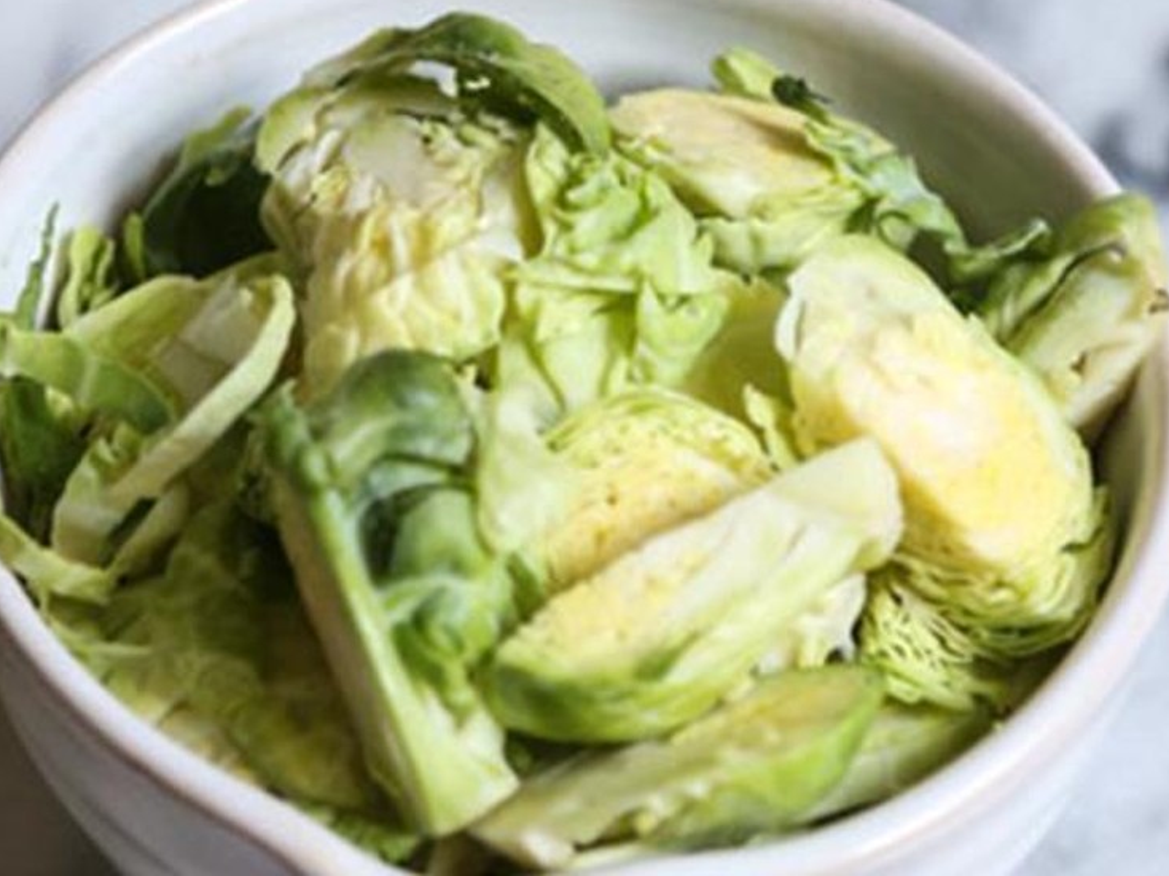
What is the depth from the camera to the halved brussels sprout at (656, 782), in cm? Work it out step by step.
Edge pixels: (490, 850), (881, 686)
True size across the line of sight ≈ 3.9 cm
Apparent size = √((881 − 490)² + (850 − 686)²) = 424 px
Focal length ≈ 5170 px
Distance = focal length × true size / apparent size = 5170 × 3.9 / 424 = 47.6 cm
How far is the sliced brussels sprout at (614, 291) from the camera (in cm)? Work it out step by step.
Edge pixels: (545, 129), (545, 413)
True size across the line of sight ≈ 2.7 cm
Apparent size = 413 − 129 = 284 px
Distance = focal length × true size / apparent size = 5170 × 2.7 / 284 = 49.2 cm
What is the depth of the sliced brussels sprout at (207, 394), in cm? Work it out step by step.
Edge pixels: (289, 282), (50, 544)
True size across the line of sight ≈ 3.5 cm
Apparent size = √((289 − 50)² + (544 − 282)²) = 355 px
Distance = focal length × true size / apparent size = 5170 × 3.5 / 355 = 51.0 cm
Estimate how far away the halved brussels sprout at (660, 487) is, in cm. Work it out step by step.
Edge pixels: (525, 560), (760, 437)
True size across the line of sight ≈ 2.5 cm
Apparent size = √((760 − 525)² + (560 − 437)²) = 265 px
Distance = focal length × true size / apparent size = 5170 × 2.5 / 265 = 48.8 cm
